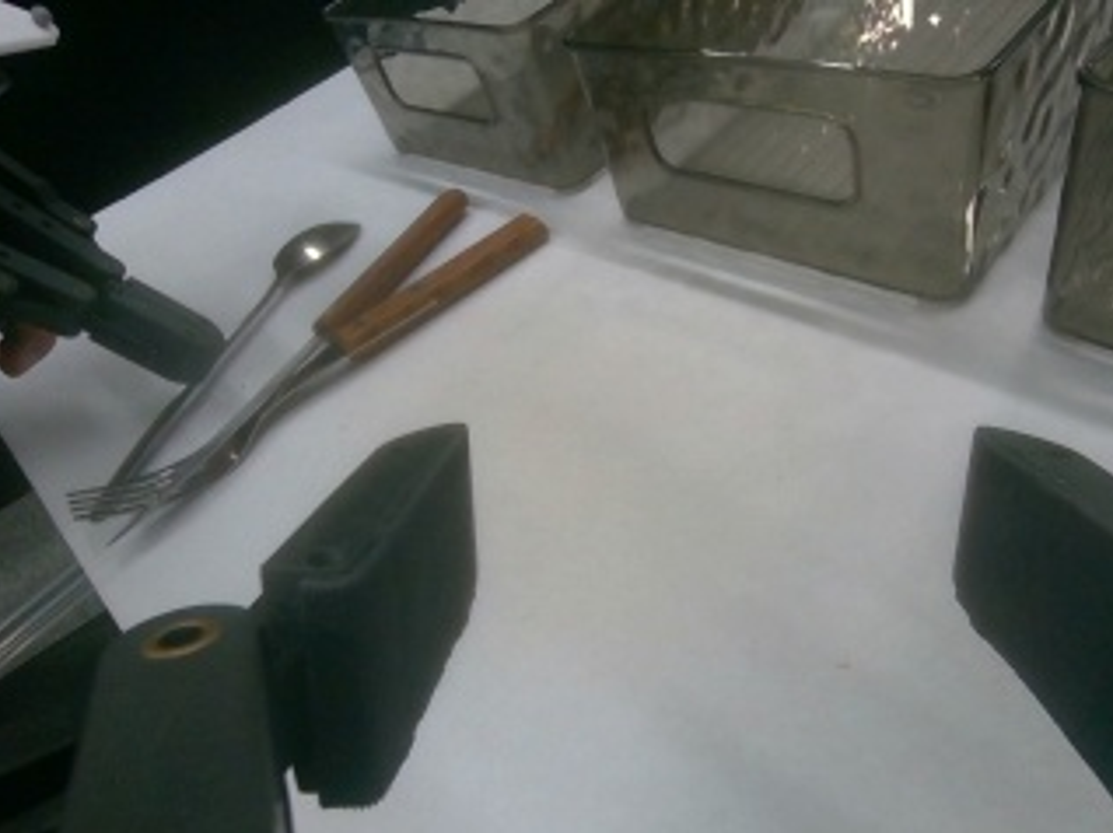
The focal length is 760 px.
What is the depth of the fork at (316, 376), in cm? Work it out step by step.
Physical size ~ 20.1 cm
Edges: (93, 519), (545, 232)
Size in the image = sqrt((545 - 93)**2 + (519 - 232)**2) = 535 px
Depth = focal length * physical size / size in the image = 760 * 20.1 / 535 = 28.6 cm
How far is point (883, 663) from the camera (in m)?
0.175
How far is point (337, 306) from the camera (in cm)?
31.0
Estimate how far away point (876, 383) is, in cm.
23.1
